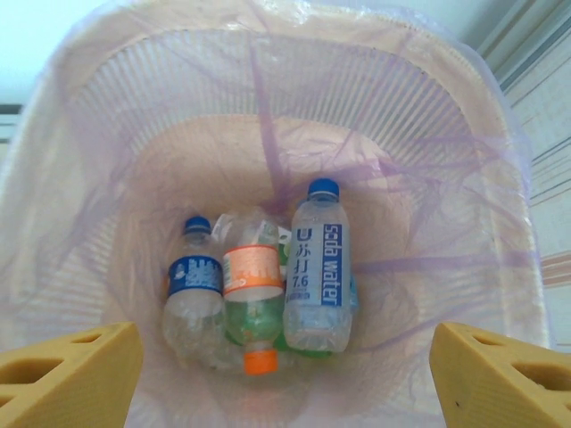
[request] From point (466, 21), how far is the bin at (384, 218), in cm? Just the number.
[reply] 31.9
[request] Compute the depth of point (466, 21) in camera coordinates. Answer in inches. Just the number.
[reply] 17.6
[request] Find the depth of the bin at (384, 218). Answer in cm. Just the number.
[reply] 31.3
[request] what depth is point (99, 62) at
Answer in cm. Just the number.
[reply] 19.2
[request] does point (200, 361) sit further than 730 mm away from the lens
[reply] nope
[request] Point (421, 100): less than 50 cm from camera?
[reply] yep
